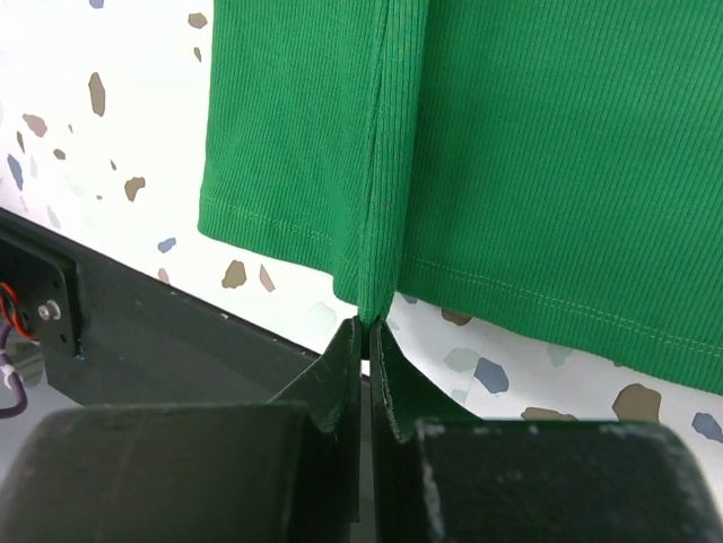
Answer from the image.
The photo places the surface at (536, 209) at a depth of 5.5 inches.
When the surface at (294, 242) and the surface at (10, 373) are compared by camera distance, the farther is the surface at (10, 373).
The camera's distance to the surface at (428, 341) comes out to 7.1 inches.
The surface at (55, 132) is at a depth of 9.6 inches.
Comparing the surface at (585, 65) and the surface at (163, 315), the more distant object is the surface at (163, 315).
